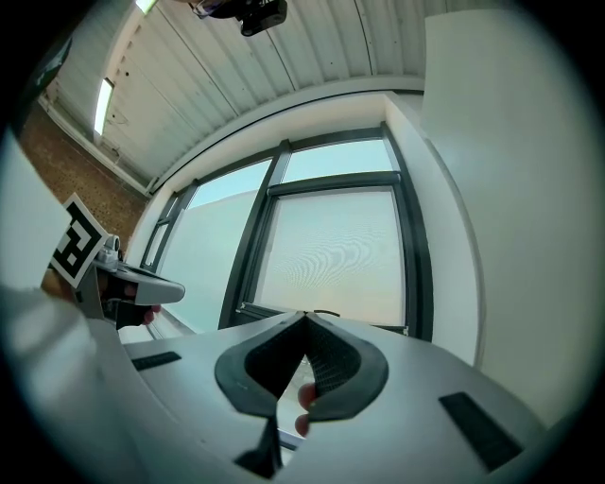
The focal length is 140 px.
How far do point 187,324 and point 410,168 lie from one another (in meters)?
1.897

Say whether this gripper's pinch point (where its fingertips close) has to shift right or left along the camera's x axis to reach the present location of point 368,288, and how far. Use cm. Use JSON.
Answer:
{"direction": "right", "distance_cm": 29.6}

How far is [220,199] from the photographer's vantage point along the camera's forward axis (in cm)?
137.4

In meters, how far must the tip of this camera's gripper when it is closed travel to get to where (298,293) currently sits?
0.634

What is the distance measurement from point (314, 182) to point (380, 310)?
0.780 metres

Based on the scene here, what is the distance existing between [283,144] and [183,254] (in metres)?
1.553

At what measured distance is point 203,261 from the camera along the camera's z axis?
1078 millimetres

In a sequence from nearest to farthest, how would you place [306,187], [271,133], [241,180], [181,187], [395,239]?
[395,239], [306,187], [271,133], [241,180], [181,187]

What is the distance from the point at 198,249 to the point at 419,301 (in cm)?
163.2

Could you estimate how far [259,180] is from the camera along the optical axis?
1.286m

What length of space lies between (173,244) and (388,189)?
2.362 meters

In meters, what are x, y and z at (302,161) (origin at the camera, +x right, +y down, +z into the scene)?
(-0.027, -0.744, 1.192)

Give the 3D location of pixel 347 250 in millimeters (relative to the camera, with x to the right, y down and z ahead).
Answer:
(217, 41, 713)

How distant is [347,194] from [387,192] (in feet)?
0.806

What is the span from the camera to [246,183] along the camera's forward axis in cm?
135.5

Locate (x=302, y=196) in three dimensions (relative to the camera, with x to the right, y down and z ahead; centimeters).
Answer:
(-2.1, -32.5, 96.1)

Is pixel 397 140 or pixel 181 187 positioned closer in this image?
pixel 397 140

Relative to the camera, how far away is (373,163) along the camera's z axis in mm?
907

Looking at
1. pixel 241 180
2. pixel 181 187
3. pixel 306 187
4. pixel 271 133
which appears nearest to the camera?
pixel 306 187

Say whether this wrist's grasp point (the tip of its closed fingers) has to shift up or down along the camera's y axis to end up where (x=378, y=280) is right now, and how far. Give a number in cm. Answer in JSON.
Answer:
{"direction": "down", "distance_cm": 11.9}

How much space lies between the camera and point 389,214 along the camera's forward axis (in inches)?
27.98

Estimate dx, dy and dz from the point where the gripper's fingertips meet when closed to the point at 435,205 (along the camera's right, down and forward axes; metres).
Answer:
(0.486, -0.190, 0.301)

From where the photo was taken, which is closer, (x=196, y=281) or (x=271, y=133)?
(x=196, y=281)

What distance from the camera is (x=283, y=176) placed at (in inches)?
45.17

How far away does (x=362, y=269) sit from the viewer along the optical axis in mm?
649

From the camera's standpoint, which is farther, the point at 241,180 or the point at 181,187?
the point at 181,187

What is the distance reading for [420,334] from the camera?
378 millimetres
